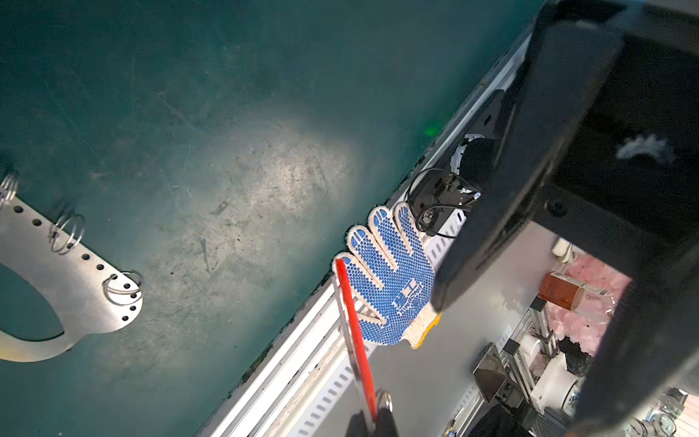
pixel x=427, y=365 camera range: 19.5in
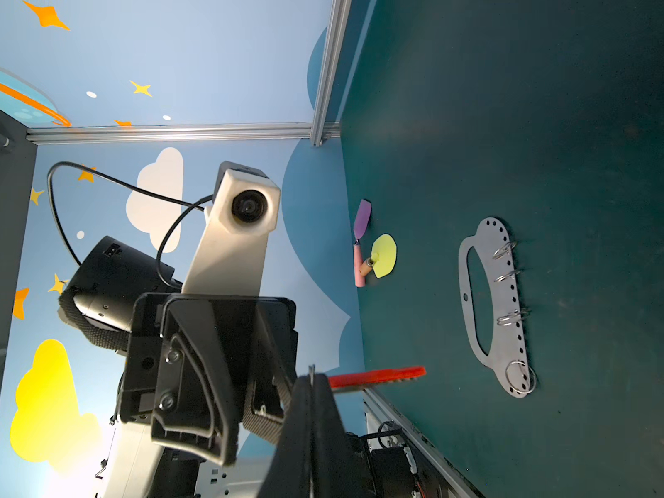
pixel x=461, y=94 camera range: 12.2in
